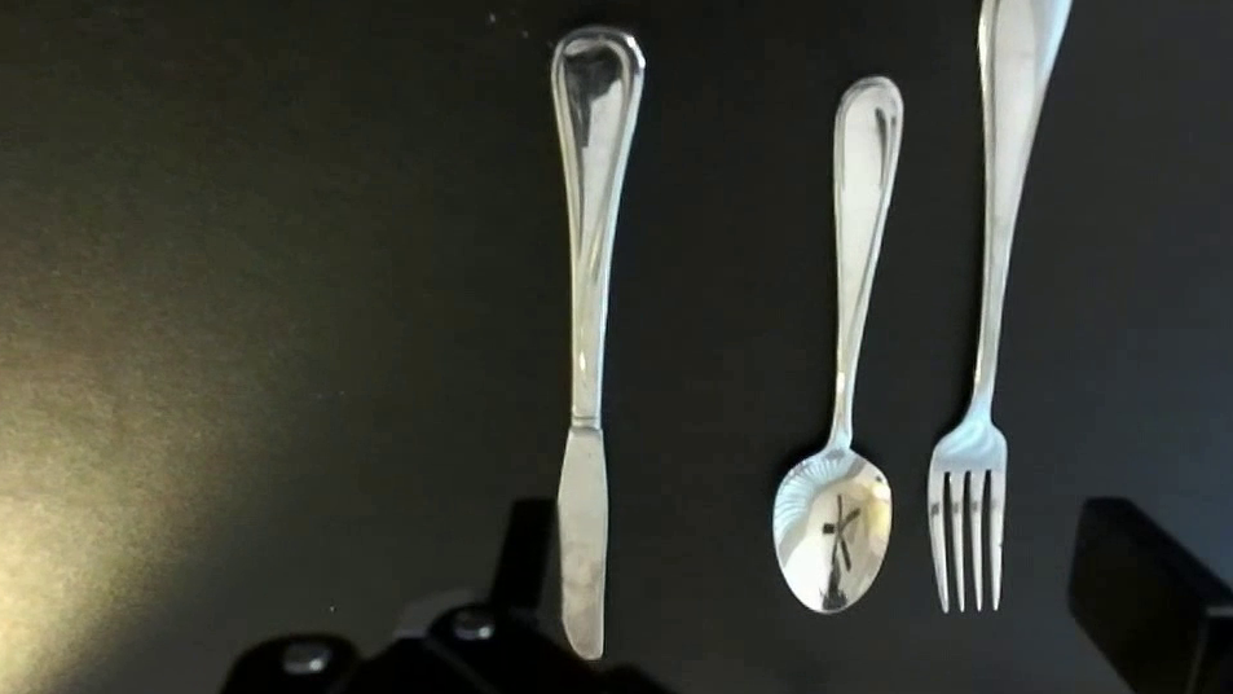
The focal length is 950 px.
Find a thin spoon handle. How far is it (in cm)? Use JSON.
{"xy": [873, 108], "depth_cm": 24.5}
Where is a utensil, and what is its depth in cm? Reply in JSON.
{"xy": [597, 71], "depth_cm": 24.0}
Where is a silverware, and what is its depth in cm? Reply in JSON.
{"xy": [832, 503], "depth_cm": 31.4}
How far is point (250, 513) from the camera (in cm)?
32.5
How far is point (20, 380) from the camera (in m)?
0.294
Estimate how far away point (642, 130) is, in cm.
24.9
